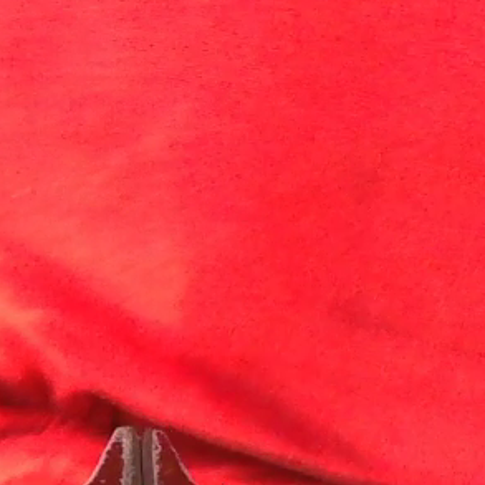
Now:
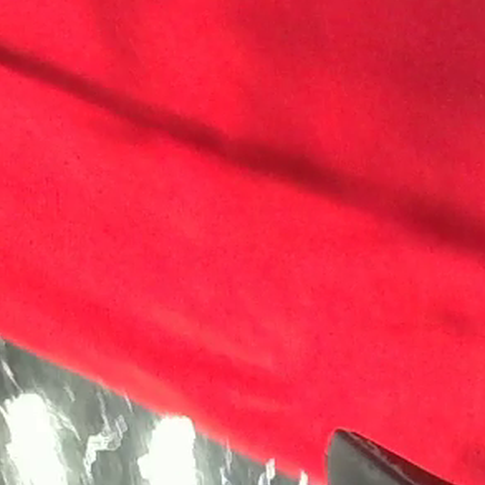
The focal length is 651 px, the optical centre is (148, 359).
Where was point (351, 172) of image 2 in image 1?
out of view
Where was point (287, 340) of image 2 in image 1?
out of view
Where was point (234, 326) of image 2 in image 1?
out of view
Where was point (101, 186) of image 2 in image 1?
out of view
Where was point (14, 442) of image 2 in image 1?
out of view
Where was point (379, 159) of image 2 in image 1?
out of view
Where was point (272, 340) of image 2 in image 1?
out of view
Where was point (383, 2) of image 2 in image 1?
out of view
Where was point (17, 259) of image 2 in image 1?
out of view
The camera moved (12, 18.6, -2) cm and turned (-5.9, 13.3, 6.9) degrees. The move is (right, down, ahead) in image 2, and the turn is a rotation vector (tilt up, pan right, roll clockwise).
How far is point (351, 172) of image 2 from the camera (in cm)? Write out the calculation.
Same point in image 1: out of view, so can't triangulate
Estimated depth: about 20.3 cm
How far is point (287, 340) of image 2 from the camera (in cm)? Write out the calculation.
Same point in image 1: out of view, so can't triangulate
Estimated depth: about 24.2 cm
